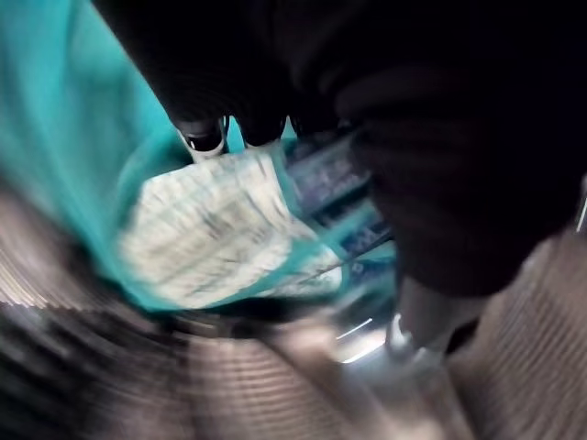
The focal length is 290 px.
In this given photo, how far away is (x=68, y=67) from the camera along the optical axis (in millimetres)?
170

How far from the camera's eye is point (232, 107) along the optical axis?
8.1 cm

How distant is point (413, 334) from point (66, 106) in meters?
0.228

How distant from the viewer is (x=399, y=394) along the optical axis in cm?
17.9

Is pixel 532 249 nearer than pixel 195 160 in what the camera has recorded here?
Yes

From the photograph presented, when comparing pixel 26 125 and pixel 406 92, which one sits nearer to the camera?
pixel 406 92

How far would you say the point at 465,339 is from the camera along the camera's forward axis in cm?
9.1

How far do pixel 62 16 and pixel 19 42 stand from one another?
2.8cm

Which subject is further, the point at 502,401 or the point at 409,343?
the point at 502,401

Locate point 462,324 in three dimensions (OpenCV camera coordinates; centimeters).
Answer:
(4.7, 2.5, 8.3)

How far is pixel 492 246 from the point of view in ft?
0.202

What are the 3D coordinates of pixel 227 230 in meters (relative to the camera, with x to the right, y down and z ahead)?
(-0.032, -0.003, 0.126)

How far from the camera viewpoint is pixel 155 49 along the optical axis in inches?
2.46

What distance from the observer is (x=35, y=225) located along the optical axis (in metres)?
0.188

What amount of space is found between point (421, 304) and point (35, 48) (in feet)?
0.795

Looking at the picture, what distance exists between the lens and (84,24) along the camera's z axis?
0.161 meters

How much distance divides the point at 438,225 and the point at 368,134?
0.99 inches

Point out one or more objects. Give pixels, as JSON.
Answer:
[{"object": "ribbed metal drum", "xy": [109, 366]}]
